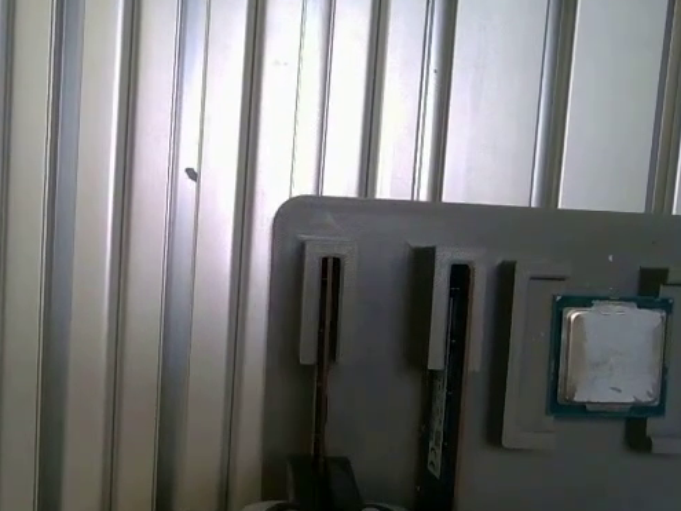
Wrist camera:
1. What's the minimum gripper opening that fits around the square silver processor @ (612, 339)? No need to be exact.
0.03m
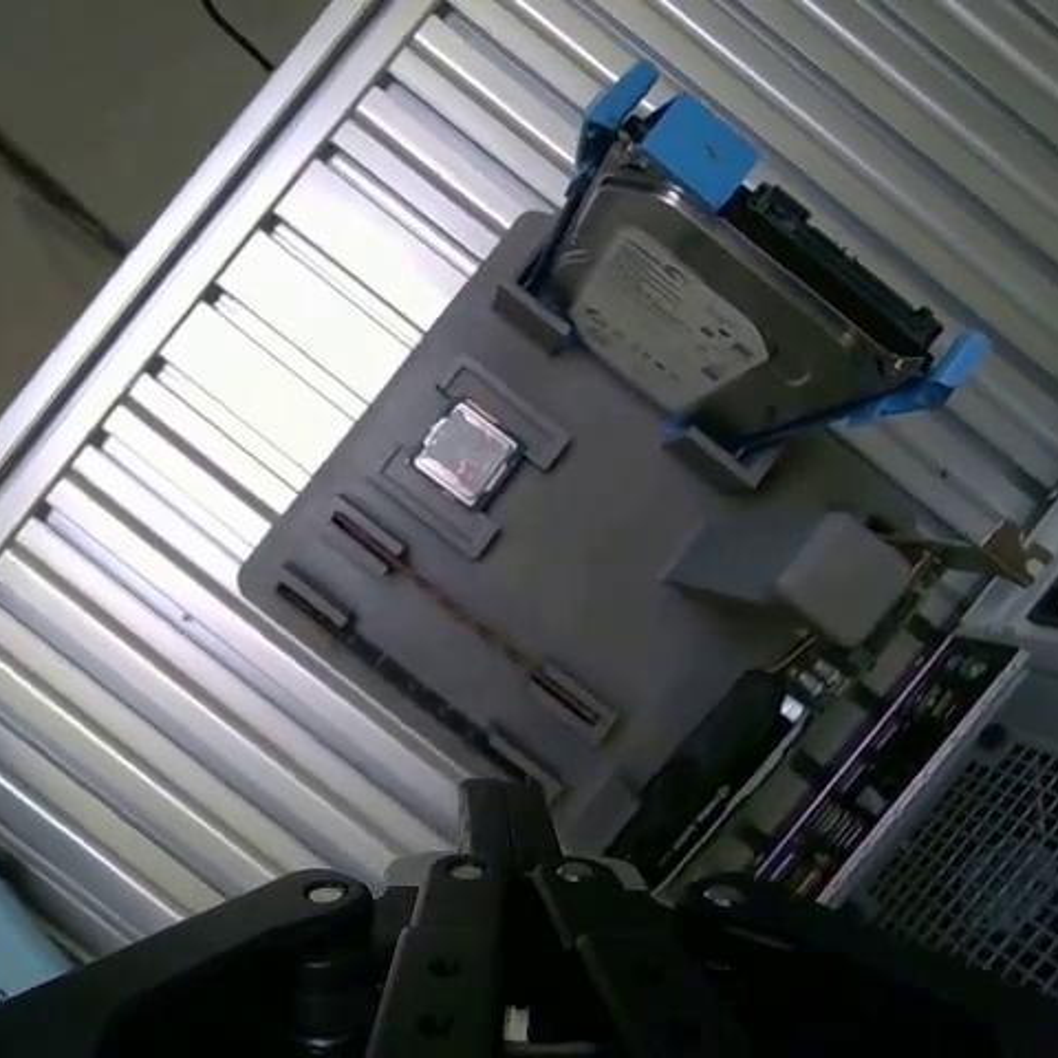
2. What's the minimum gripper opening that fits around the small silver processor chip @ (468, 452)? No need to be exact.
0.04m
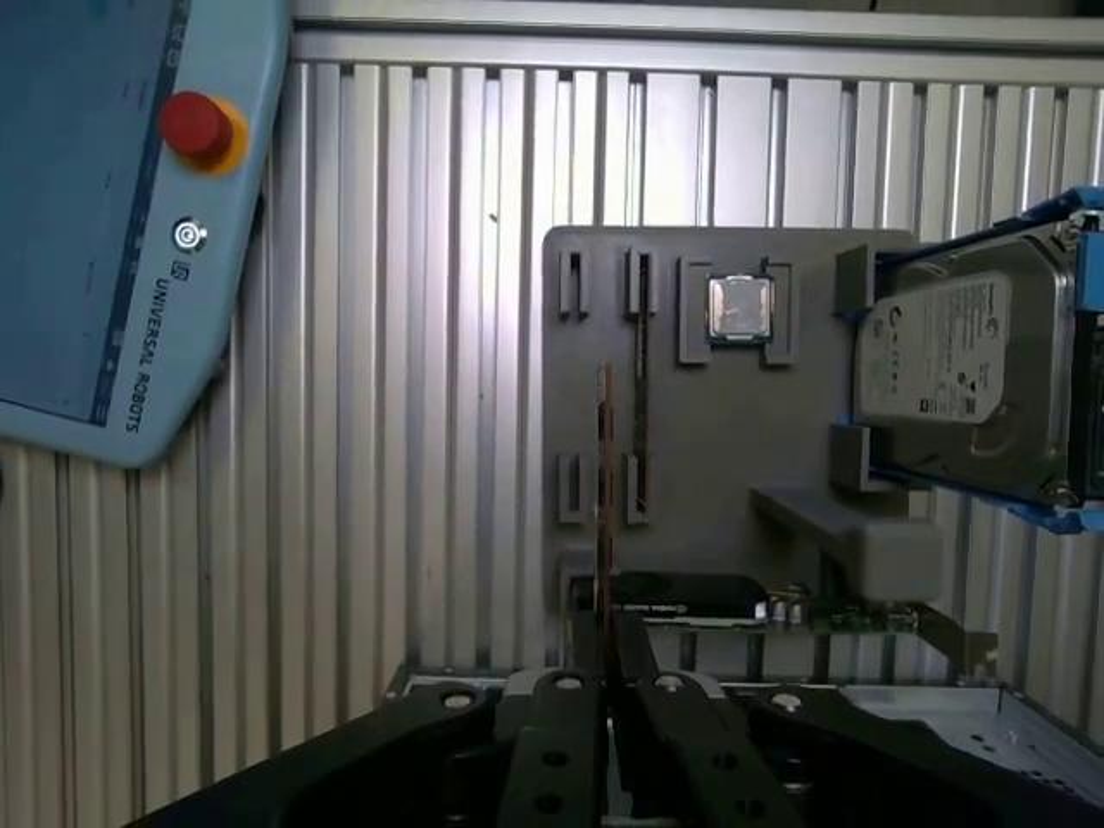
3. What's the minimum gripper opening that fits around the square processor @ (742, 297)? No need to be exact.
0.03m
